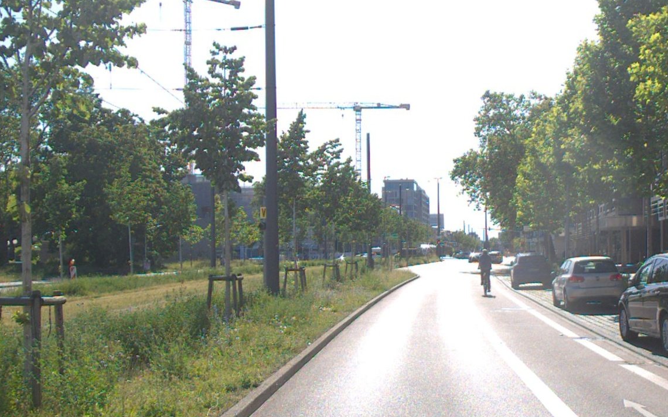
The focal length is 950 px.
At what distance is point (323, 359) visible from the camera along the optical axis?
46.6 feet

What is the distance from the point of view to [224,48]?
1973 cm

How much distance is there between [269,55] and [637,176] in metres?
11.3

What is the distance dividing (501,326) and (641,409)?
37.4 feet

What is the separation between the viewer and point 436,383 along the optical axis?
11599 mm

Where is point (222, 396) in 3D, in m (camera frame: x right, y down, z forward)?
(-1.10, 1.79, 9.55)

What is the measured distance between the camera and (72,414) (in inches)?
336

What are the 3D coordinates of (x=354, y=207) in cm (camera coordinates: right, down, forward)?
(89, -5, 4143)

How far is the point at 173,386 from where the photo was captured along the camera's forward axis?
8.91m

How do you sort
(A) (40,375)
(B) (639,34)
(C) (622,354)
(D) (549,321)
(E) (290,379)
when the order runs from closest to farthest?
1. (A) (40,375)
2. (E) (290,379)
3. (C) (622,354)
4. (B) (639,34)
5. (D) (549,321)

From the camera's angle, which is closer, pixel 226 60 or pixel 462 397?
pixel 462 397

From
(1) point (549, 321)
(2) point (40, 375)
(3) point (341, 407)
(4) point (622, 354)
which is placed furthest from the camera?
(1) point (549, 321)

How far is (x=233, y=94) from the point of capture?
1960cm

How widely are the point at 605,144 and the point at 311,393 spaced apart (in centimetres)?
2004

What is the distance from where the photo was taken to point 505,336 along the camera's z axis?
732 inches

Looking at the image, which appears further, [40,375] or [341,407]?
[341,407]

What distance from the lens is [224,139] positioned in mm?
19601

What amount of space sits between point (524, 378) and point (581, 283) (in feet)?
49.7

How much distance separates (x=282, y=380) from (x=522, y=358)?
5038mm

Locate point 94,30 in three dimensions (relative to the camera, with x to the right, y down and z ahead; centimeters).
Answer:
(-235, -168, 972)

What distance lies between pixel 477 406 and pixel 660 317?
7.30m

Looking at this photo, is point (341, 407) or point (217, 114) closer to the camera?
point (341, 407)

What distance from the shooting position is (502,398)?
10391 mm
